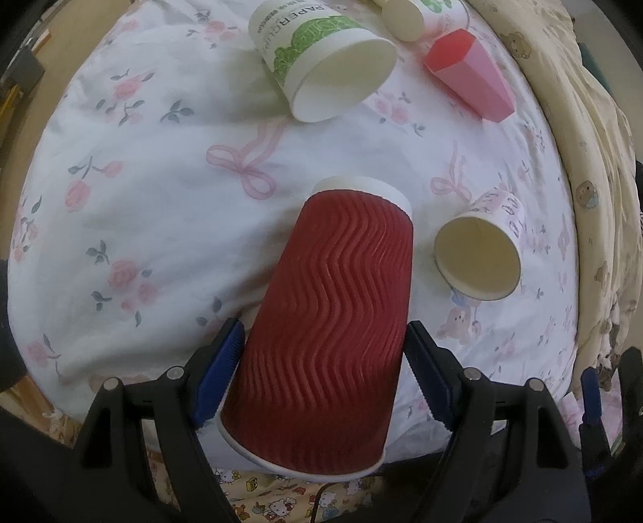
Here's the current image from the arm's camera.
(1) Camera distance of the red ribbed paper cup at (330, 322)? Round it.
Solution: Roughly 9 cm.
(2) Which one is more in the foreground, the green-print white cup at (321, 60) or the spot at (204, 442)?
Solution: The green-print white cup at (321, 60).
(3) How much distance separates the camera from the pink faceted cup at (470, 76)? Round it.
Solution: Roughly 14 cm.
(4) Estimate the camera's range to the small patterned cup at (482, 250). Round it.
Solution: Roughly 14 cm.
